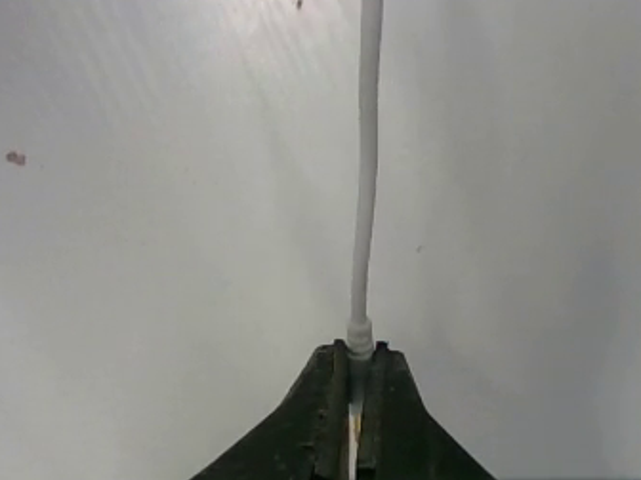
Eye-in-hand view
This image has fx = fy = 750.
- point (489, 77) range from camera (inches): 7.3
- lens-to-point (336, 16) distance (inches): 7.3
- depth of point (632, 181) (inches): 7.4
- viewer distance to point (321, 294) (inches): 8.1
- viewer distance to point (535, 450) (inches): 8.3
